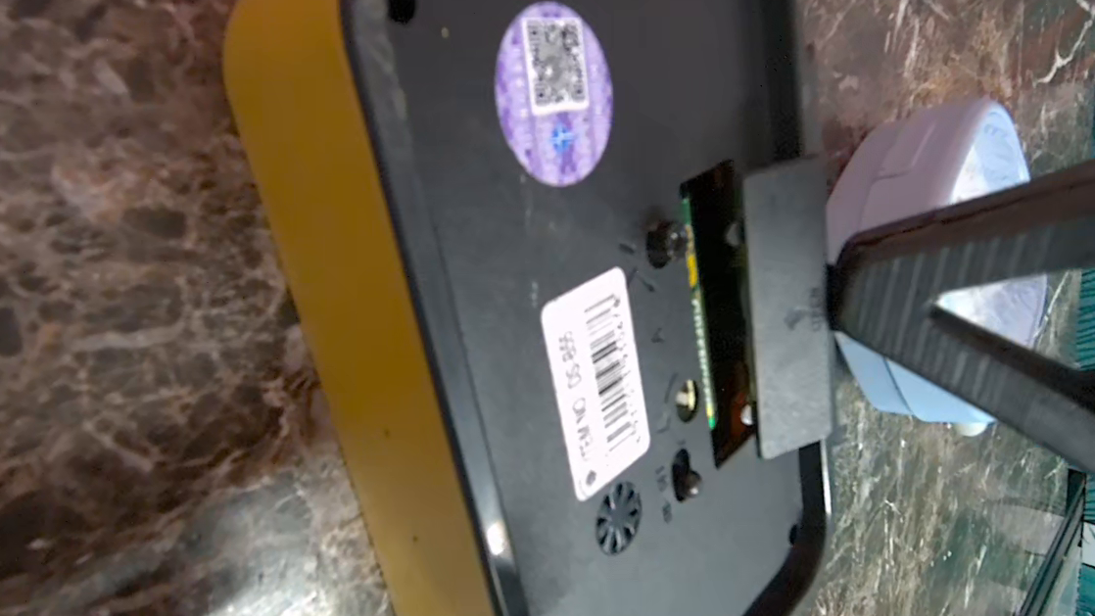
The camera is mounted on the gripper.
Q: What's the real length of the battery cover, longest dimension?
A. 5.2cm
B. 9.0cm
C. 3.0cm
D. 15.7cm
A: A
